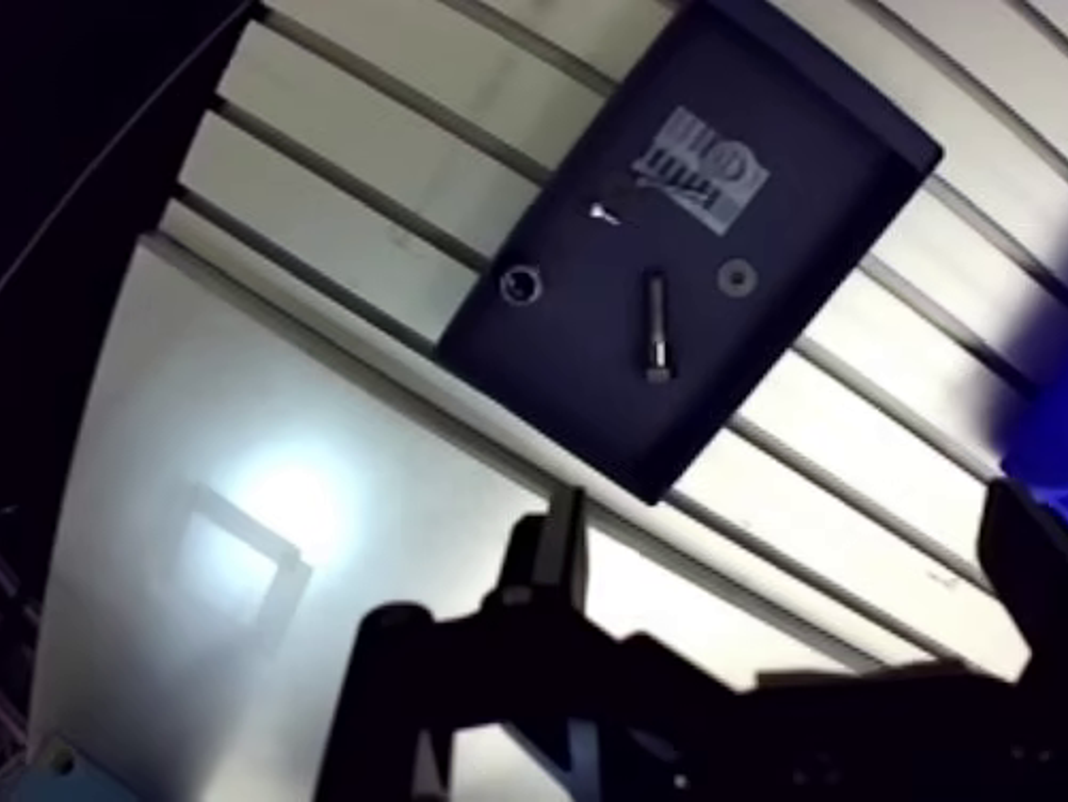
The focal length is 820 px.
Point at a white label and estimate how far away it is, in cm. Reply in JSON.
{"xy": [700, 165], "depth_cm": 34.8}
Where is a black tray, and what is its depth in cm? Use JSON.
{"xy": [811, 152], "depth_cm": 34.7}
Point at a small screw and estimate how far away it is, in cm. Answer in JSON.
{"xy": [604, 212], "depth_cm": 35.1}
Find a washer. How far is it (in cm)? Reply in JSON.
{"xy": [740, 276], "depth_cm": 36.7}
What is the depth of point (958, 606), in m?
0.435
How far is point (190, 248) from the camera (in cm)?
36.8
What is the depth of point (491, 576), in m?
0.415
